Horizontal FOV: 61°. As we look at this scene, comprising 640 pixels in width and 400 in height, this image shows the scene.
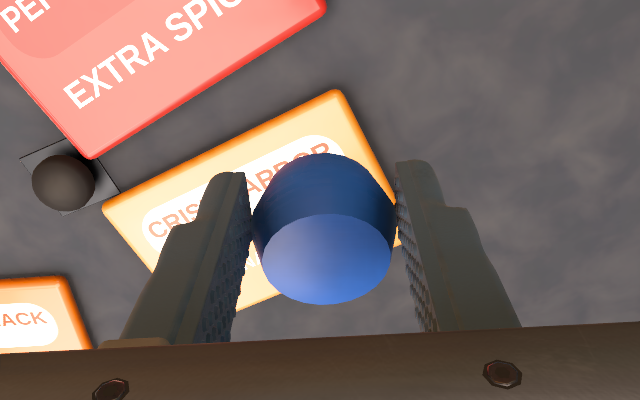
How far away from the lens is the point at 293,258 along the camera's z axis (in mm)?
148

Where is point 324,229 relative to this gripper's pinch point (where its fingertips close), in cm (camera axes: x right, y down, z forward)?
(0.1, 0.9, -2.1)

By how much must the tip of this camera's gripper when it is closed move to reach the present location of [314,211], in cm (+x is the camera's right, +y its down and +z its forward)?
(-0.2, 0.4, -2.2)

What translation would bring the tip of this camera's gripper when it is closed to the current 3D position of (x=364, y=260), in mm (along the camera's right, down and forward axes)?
(12, 18, -14)

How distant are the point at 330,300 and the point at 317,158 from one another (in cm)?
4.2

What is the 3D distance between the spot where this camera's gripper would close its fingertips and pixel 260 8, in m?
0.23

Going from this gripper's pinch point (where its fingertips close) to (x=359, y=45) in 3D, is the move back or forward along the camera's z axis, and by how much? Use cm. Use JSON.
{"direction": "forward", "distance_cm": 21.0}

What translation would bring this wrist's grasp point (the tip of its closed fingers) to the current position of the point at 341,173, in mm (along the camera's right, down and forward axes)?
(5, -6, -14)

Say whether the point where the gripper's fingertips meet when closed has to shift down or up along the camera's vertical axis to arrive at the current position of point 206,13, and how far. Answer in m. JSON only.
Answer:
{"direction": "up", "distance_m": 0.119}

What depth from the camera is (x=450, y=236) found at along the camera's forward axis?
0.12 meters

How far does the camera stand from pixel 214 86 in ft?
1.28

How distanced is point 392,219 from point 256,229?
0.04 meters

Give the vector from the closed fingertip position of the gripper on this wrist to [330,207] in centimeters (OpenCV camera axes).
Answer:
(0.2, 0.3, -2.2)

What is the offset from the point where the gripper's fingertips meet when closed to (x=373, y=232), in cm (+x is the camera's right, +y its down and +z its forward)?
(1.4, 1.0, -1.8)

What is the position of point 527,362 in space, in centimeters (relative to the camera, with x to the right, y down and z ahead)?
(2.7, 2.1, 7.0)

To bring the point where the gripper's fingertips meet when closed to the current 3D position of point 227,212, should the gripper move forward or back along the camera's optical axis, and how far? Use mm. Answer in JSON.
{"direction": "back", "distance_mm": 25}

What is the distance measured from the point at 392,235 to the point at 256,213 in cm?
3.9

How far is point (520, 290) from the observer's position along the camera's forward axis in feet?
1.55

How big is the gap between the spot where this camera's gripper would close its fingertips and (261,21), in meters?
0.23

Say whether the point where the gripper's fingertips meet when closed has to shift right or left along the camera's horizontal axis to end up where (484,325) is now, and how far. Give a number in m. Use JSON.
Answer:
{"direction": "right", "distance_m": 0.028}
